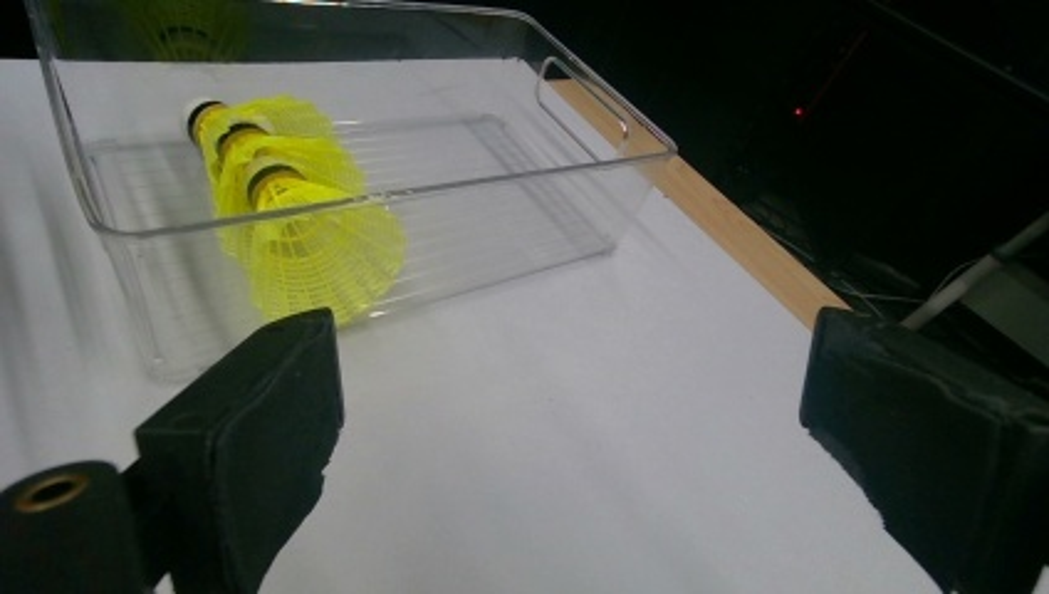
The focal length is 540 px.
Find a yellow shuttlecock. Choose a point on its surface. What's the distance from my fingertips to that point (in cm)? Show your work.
Where the fingertips would meet: at (566, 328), depth ≈ 11.2 cm
Yellow shuttlecock: at (322, 256), depth ≈ 19.9 cm
Ahead = object depth - fingertip depth = 19.9 - 11.2 = 8.7 cm
Right of the fingertips ≈ -8.3 cm
Down from the fingertips ≈ -2.2 cm
Straight-line distance = √(ahead² + right² + down²) = √(8.7² + (-8.3)² + (-2.2)²) = 12.2 cm
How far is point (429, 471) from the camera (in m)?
0.211
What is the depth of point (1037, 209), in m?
1.195
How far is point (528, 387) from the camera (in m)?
0.252
